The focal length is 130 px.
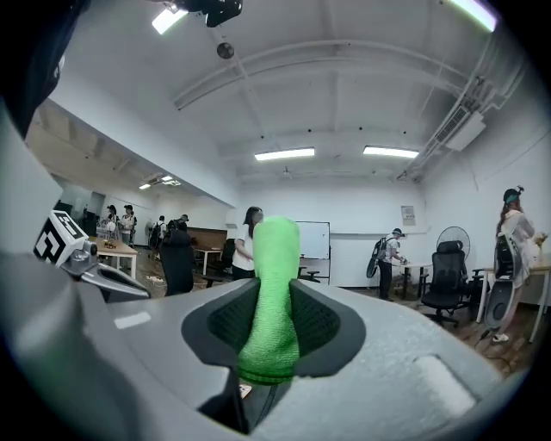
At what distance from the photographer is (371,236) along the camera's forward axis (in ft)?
9.276

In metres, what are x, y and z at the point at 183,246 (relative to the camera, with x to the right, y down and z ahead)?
(-0.997, 0.338, 1.229)

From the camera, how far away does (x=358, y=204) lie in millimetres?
3065

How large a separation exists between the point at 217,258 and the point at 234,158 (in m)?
3.047

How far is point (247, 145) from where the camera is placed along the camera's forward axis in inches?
112.22

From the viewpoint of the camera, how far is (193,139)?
7.275ft

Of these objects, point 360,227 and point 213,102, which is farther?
point 360,227

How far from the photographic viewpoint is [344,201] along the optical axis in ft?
10.472

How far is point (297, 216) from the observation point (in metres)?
3.499

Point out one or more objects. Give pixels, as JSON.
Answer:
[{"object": "cloth", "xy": [271, 294]}]

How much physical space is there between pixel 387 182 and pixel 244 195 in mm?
4291

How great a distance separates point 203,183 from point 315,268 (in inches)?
129.20

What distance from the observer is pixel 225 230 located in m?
4.061

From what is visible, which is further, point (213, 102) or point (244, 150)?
point (244, 150)

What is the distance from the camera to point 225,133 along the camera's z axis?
8.315 ft

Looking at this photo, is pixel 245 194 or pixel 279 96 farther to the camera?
pixel 245 194

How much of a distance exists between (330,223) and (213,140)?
11.654ft

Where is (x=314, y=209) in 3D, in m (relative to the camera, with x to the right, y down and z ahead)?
(1.051, -0.162, 3.397)
